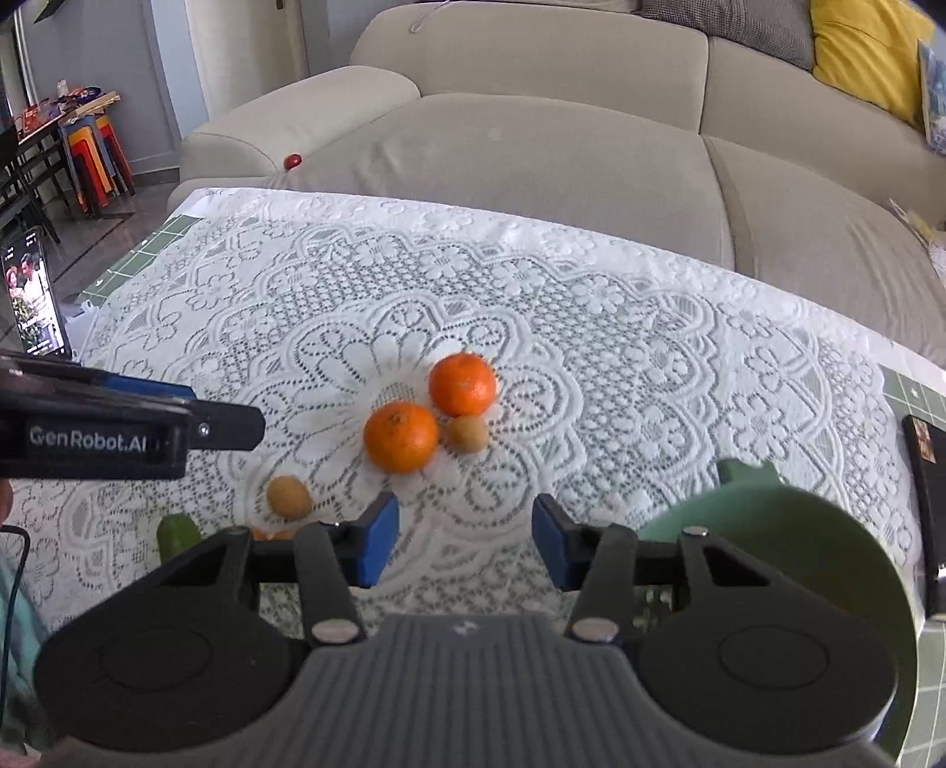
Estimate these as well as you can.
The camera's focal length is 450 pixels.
<question>will need to grip the small brown fruit at pixel (467, 433), how wide is it
I need it in inches.</question>
<answer>approximately 1.1 inches</answer>
<question>What depth would a depth sensor at the camera report for the small brown fruit at pixel (467, 433)? I need it in inches.</question>
<answer>approximately 10.6 inches</answer>
<question>Find the real distance, not the image one, between the green fruit at pixel (178, 531) and the green bowl at pixel (796, 531). I need it in inches.</question>
<answer>approximately 13.3 inches</answer>
